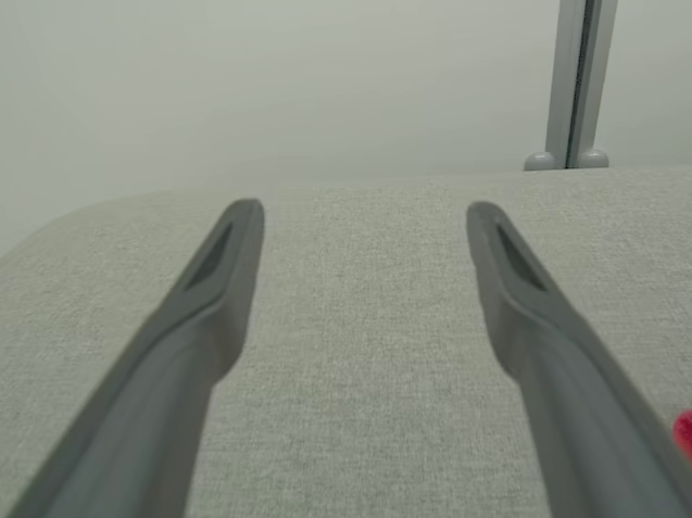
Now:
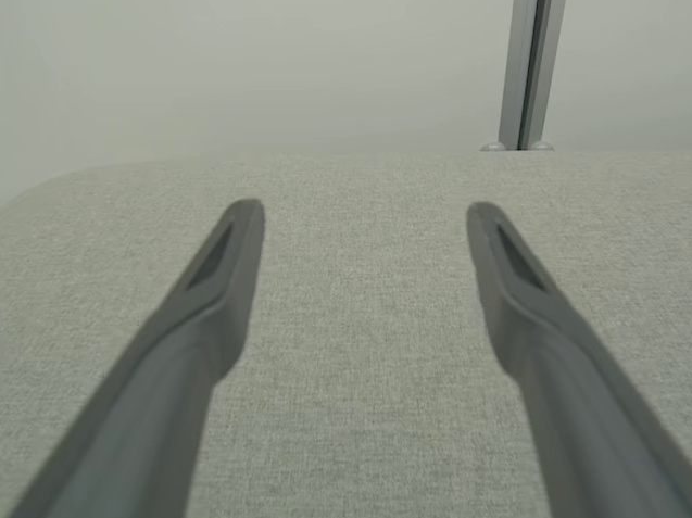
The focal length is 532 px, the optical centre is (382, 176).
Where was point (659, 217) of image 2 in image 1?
out of view
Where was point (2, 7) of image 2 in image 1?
[19, 27]
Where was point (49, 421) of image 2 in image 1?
out of view
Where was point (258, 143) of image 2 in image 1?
[286, 160]
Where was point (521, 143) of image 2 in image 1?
[571, 152]
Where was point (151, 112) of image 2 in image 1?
[175, 130]
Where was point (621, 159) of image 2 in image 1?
out of view
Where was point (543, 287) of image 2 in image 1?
on the gripper
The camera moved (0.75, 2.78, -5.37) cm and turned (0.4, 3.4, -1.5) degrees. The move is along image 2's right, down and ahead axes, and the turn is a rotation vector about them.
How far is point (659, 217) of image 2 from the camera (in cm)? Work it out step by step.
In image 1: out of view, so can't triangulate
Depth by eye: about 37.3 cm
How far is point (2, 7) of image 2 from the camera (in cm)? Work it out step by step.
In image 1: (19, 27)
Lens distortion: too large to triangulate
Depth by eye: about 72.4 cm
